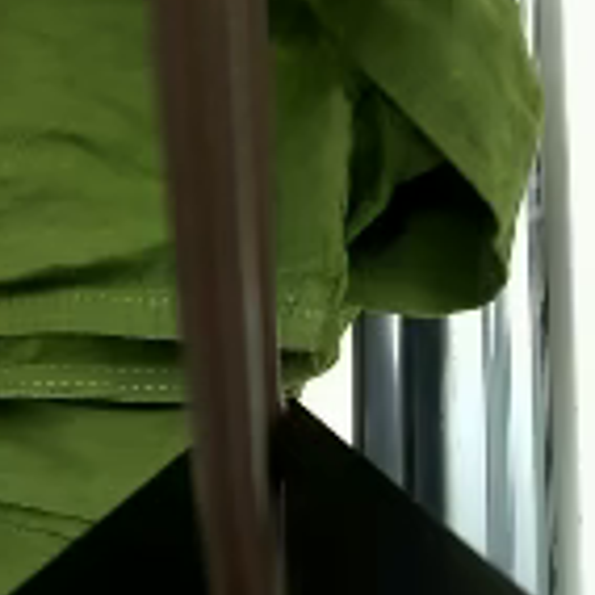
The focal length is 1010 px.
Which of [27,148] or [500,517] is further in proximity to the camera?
[500,517]

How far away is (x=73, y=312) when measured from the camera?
0.717 feet

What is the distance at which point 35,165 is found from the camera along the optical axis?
0.22 meters

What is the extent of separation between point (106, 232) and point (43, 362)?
0.03 meters

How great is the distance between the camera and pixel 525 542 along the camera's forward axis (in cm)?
32.7

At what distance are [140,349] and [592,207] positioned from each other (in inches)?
7.03

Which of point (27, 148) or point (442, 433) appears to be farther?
point (442, 433)

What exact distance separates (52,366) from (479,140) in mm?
106

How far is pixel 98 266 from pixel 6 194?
0.086ft

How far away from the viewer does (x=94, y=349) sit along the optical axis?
0.740 ft

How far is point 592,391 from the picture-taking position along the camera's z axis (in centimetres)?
33.4

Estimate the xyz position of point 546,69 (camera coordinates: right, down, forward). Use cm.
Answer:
(8.3, -7.6, 33.8)

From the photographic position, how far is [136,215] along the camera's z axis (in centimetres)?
22.6

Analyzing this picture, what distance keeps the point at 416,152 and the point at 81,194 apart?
0.07 meters

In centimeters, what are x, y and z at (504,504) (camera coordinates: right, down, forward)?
(6.6, 6.6, 32.7)

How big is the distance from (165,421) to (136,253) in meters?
0.04

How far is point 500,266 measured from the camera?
0.754 ft

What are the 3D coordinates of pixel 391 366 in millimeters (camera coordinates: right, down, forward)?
(30, 22, 323)

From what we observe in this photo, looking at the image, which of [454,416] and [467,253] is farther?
[454,416]

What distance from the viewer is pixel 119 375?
22.6 cm

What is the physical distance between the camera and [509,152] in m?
0.22
